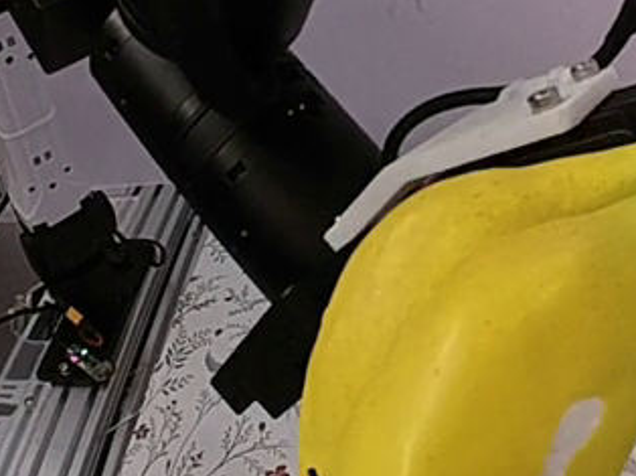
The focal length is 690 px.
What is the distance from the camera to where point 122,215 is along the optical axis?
82.1cm

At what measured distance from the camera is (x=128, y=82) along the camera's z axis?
0.20 metres

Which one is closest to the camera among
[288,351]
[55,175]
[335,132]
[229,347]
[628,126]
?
[628,126]

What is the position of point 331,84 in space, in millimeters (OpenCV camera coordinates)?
(13, -167, 740)

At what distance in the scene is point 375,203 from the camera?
0.534 feet

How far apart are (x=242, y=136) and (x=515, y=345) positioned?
14.0 centimetres

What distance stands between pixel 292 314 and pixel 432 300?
0.309 feet

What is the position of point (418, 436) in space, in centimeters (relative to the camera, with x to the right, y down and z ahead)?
(0.9, 1.9, 6.5)

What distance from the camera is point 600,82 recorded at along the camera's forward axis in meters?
0.13

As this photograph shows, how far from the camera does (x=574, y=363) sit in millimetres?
65

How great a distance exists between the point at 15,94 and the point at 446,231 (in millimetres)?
465

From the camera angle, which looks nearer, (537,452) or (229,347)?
(537,452)

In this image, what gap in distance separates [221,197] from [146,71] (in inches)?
1.77

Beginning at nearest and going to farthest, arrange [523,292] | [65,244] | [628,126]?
[523,292]
[628,126]
[65,244]

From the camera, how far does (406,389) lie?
6.7 centimetres

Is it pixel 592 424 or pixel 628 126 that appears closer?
pixel 592 424

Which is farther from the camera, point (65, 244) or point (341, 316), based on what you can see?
point (65, 244)

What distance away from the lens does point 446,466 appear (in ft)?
0.21

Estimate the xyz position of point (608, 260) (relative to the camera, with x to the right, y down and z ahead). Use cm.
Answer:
(3.0, 0.3, 6.7)

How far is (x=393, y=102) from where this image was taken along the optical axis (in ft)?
2.44

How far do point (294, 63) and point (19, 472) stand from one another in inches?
19.32

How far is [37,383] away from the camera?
24.26 inches

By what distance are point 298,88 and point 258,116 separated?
15 millimetres
